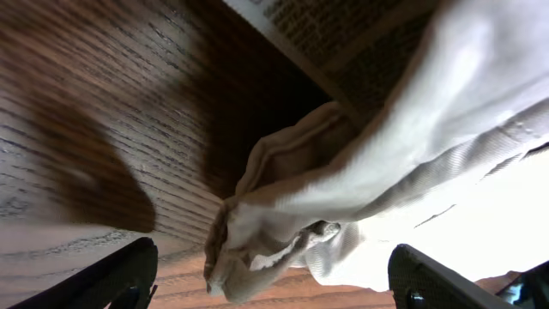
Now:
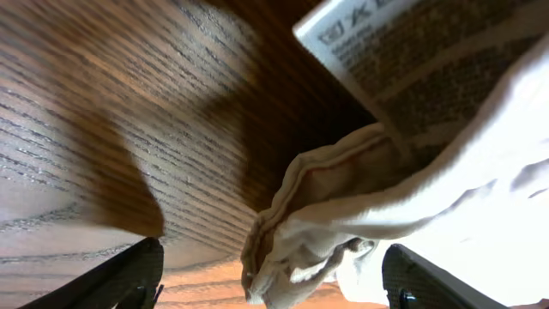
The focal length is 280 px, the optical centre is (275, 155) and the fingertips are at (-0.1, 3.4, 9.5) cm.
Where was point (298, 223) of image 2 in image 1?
[247, 207]
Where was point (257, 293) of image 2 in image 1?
[216, 284]
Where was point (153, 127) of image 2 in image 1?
[98, 112]
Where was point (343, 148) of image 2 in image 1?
[303, 129]
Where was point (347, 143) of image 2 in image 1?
[307, 124]
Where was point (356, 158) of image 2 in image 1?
[318, 139]
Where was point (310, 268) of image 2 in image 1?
[275, 254]
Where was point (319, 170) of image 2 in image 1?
[281, 154]
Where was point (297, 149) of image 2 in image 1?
[260, 132]
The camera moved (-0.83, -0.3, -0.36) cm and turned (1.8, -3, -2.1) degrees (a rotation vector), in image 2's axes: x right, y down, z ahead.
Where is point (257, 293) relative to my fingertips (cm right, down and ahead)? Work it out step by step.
In image 1: (216, 284)
Lens distortion: small
Without the rotation = (216, 284) rotated by (-1.8, 3, 2.1) degrees = (226, 291)
Disparity in x = 226 - 257 = -31 px
Pixels from centre = 226 - 275 = -49 px
Depth = (focal length * move right - pixels from centre * move ahead) / disparity = (280 * (-0.83) - (-49) * (-0.36)) / (-31) = (-232.4 - 17.64) / (-31) = -250.04 / (-31) = 8.1 cm
Right of the camera = (x - centre x) * depth / focal length = (257 - 275) * 8.1 / 280 = -0.5 cm
Down from the camera = (y - centre y) * depth / focal length = (293 - 155) * 8.1 / 280 = 4.0 cm
From the fingertips = (right, down, depth) - fingertips = (-0.5, 4.0, 8.1) - (-0.1, 3.4, 9.5) = (-0.4, 0.6, -1.4) cm
Between the fingers? yes
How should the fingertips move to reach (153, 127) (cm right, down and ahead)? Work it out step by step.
In image 1: (98, 112)
Lens distortion: small
Without the rotation = (98, 112) rotated by (-1.8, 3, 2.1) degrees = (120, 116)
Disparity in x = 120 - 153 = -33 px
Pixels from centre = 120 - 275 = -155 px
Depth = (focal length * move right - pixels from centre * move ahead) / disparity = (280 * (-0.83) - (-155) * (-0.36)) / (-33) = (-232.4 - 55.8) / (-33) = -288.2 / (-33) = 8.7 cm
Right of the camera = (x - centre x) * depth / focal length = (153 - 275) * 8.7 / 280 = -3.8 cm
Down from the camera = (y - centre y) * depth / focal length = (127 - 155) * 8.7 / 280 = -0.9 cm
From the fingertips = (right, down, depth) - fingertips = (-3.8, -0.9, 8.7) - (-0.1, 3.4, 9.5) = (-3.7, -4.3, -0.8) cm
Between the fingers? no
